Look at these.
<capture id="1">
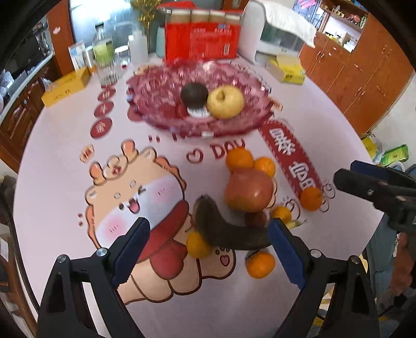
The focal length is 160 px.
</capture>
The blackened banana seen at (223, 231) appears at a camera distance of 177 millimetres.
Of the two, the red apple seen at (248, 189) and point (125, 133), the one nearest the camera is the red apple seen at (248, 189).
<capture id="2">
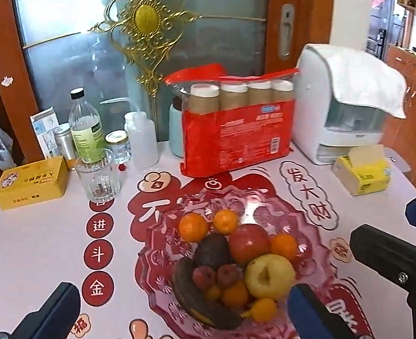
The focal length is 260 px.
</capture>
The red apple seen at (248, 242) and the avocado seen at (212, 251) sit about 55 millimetres from each other.
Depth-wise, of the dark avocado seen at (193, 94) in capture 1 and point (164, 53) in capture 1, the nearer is the dark avocado seen at (193, 94) in capture 1.
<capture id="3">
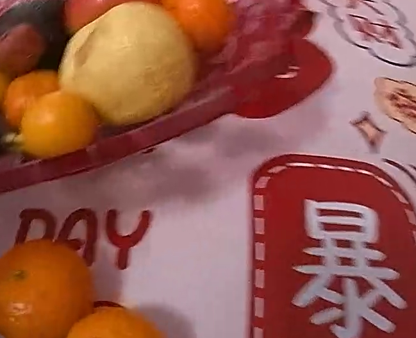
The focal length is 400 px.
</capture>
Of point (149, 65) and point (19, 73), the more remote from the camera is point (19, 73).
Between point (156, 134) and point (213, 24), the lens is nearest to point (156, 134).
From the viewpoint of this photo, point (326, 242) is 178 millimetres away.
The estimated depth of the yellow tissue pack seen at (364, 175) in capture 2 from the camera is 530 millimetres.
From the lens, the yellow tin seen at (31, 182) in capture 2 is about 474 millimetres away.
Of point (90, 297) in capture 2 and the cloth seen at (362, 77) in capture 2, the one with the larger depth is the cloth seen at (362, 77) in capture 2.
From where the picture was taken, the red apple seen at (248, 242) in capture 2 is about 361 millimetres away.
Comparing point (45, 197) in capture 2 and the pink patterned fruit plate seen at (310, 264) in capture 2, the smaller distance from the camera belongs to the pink patterned fruit plate seen at (310, 264) in capture 2.
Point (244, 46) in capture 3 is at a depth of 208 millimetres.
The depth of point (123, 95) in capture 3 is 177 millimetres.
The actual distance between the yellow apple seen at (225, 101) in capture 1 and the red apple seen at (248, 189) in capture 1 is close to 168 millimetres.
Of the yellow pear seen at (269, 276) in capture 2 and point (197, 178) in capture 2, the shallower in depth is the yellow pear seen at (269, 276) in capture 2.
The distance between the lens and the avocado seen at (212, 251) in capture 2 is 356 millimetres.
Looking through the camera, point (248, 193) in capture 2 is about 436 millimetres away.
